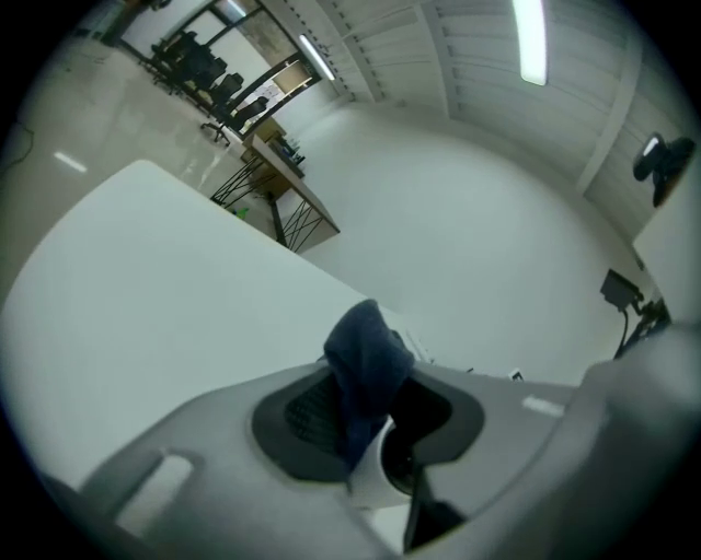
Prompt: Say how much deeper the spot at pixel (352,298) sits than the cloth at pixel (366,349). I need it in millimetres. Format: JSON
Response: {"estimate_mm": 413}

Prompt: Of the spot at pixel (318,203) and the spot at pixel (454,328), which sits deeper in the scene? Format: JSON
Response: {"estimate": "spot at pixel (318,203)"}

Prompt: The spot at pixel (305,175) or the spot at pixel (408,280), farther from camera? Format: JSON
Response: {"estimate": "spot at pixel (305,175)"}

